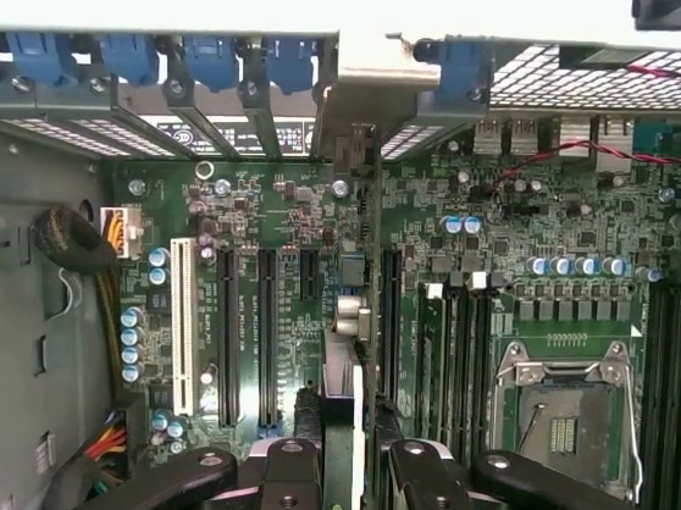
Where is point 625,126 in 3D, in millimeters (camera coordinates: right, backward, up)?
(128, -220, 58)

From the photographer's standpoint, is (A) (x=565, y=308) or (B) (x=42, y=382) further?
(A) (x=565, y=308)

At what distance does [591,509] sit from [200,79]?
124 millimetres

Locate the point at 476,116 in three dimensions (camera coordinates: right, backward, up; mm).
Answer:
(37, -134, 38)

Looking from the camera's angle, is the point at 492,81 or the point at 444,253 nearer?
the point at 492,81

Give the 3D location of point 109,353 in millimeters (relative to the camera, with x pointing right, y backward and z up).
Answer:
(-117, -237, -50)

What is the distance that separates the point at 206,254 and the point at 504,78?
148mm

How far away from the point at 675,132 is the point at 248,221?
0.713 feet

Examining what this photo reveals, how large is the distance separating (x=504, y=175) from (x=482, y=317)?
7.2cm

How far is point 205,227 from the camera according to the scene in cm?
23.6

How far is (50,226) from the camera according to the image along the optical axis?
171 mm

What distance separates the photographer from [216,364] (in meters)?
0.240

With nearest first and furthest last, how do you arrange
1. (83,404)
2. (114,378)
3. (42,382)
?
1. (42,382)
2. (83,404)
3. (114,378)

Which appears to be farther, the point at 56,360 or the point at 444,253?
the point at 444,253

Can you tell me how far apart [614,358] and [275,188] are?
0.200 m

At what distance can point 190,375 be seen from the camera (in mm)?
228

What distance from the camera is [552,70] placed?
15.6cm

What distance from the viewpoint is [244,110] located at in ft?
0.438

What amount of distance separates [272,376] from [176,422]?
0.174 ft

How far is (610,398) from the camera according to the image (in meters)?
0.259

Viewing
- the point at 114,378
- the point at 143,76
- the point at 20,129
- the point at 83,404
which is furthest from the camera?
the point at 114,378

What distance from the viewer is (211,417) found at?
0.792ft

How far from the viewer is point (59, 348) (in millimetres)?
192
